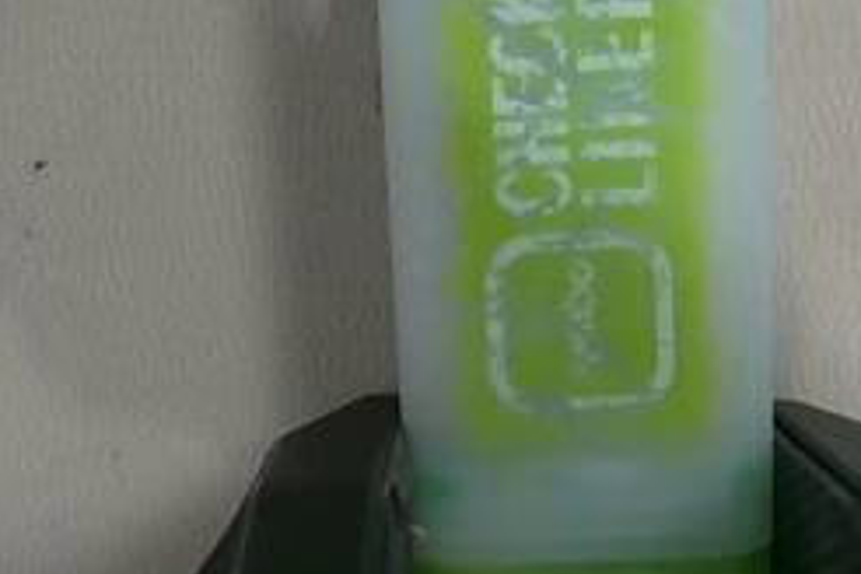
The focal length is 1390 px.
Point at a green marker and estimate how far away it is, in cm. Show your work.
Pixel: (575, 194)
Edges: (394, 251), (769, 243)
Size in the image = sqrt((769 - 394)**2 + (251 - 243)**2) = 375 px
True size ~ 2.5 cm
Depth = focal length * true size / size in the image = 1390 * 2.5 / 375 = 9.3 cm
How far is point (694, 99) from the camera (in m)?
0.089
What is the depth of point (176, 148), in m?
0.103
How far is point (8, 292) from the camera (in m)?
0.108
